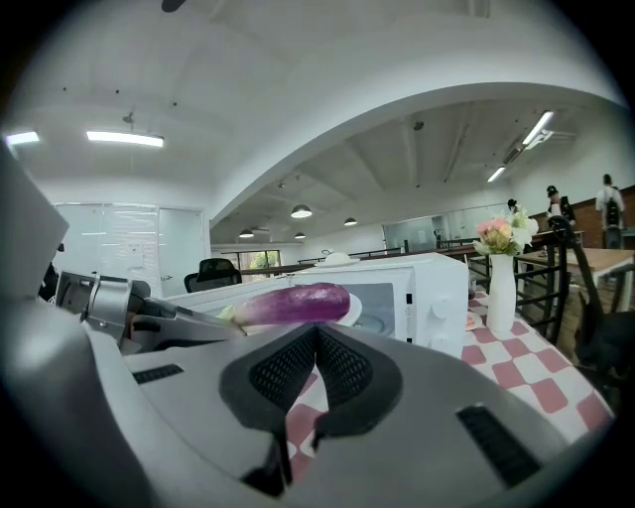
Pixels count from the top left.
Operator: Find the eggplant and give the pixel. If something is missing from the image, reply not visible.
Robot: 294,304
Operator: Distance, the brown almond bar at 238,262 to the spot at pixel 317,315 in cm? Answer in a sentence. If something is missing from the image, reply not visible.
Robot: not visible
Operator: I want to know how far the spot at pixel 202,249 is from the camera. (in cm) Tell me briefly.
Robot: Around 268.0 cm.
